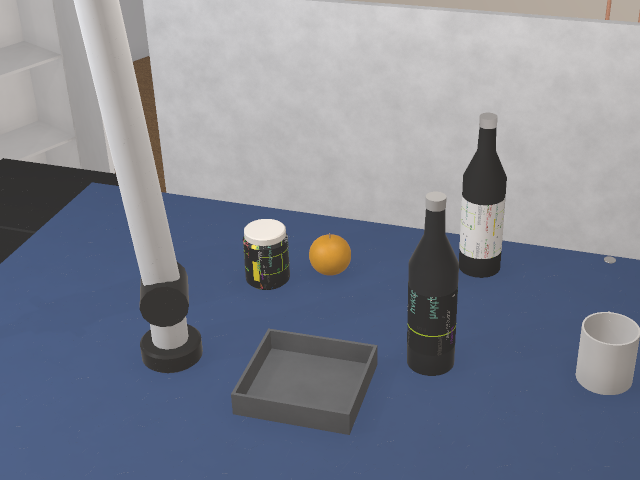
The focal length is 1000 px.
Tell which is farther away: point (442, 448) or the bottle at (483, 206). For point (442, 448) versus the bottle at (483, 206), the deeper object is the bottle at (483, 206).
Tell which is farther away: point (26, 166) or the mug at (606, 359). For point (26, 166) versus the mug at (606, 359), the deeper object is point (26, 166).
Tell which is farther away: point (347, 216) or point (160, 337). For point (347, 216) versus point (160, 337), the deeper object is point (347, 216).
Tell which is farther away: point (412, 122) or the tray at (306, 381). For point (412, 122) versus the tray at (306, 381), the deeper object is point (412, 122).
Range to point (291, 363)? The distance from the camera to point (291, 363) is 1.61 m.
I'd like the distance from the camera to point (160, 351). From the viewpoint of this photo, point (160, 351) is 1.60 m away.
